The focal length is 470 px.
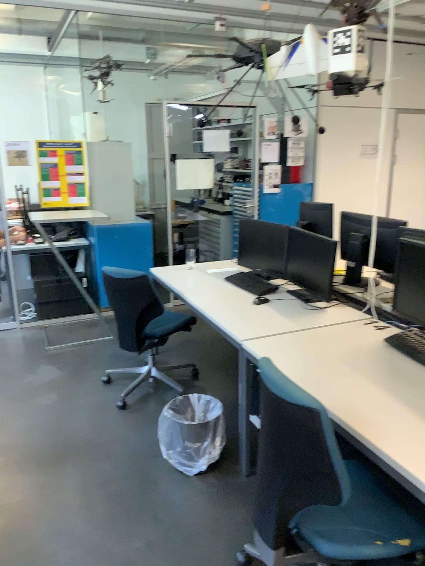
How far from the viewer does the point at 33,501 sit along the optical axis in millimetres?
2227

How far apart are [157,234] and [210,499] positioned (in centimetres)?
308

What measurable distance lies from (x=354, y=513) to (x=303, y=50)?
2.15 m

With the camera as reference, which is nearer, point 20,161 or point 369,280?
point 369,280

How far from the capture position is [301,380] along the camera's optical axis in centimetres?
186

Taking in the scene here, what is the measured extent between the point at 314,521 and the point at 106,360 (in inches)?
98.1

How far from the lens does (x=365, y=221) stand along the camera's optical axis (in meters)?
3.10

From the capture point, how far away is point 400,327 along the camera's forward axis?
2.28m

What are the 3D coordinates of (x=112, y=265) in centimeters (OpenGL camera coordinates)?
(-100, 12, -477)

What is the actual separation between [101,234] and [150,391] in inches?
78.9

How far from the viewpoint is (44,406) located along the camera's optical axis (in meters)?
3.06

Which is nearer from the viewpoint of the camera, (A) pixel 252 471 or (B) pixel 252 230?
(A) pixel 252 471

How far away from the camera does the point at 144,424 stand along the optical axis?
2.87m

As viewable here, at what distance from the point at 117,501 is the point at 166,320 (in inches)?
48.8

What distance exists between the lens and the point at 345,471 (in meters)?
1.77

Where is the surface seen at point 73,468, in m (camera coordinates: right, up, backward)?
(-0.72, -1.00, -2.46)

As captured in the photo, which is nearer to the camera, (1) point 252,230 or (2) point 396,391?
(2) point 396,391

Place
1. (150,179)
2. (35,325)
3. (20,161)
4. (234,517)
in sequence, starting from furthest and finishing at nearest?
(150,179), (35,325), (20,161), (234,517)

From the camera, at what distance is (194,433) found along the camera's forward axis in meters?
2.41

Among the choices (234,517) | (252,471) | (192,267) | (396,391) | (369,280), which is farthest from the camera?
(192,267)

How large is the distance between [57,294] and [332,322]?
9.94ft

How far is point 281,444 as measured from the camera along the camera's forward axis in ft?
4.47

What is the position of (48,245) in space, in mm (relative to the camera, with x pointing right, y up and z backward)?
(-1557, 300, -4504)
